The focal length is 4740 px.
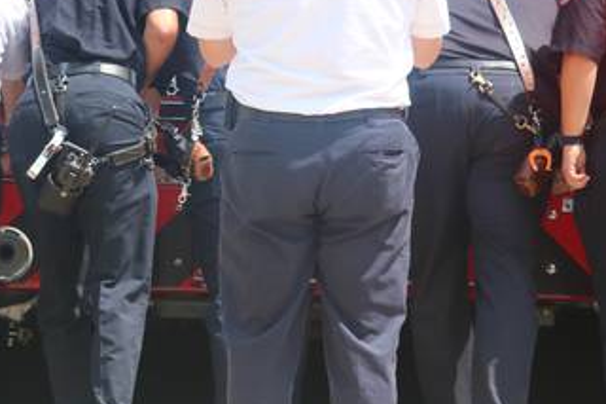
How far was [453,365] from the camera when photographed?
14.7 metres

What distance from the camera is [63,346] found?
14.5 meters

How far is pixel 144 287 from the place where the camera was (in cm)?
1421

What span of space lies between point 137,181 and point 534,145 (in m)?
1.24

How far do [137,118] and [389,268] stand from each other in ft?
9.41

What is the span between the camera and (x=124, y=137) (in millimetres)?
14088

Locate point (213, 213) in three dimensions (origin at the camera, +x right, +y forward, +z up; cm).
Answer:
(-28, 1465, -4)

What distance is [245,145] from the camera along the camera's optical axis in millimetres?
11522

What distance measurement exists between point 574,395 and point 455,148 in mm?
5063

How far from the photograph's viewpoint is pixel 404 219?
11522mm

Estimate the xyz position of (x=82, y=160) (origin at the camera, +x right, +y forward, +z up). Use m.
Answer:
(-0.65, 13.92, 0.12)

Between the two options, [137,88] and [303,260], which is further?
[137,88]

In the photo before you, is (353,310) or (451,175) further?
(451,175)

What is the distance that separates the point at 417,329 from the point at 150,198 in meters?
1.02

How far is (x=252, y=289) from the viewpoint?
11482mm

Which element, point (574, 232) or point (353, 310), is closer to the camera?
point (353, 310)

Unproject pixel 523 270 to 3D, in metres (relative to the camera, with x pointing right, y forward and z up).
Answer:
(0.67, 14.48, -0.21)

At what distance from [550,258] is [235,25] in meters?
3.73

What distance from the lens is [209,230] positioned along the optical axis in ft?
48.1

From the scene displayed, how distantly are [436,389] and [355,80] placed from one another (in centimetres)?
347

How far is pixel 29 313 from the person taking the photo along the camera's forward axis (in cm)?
1691
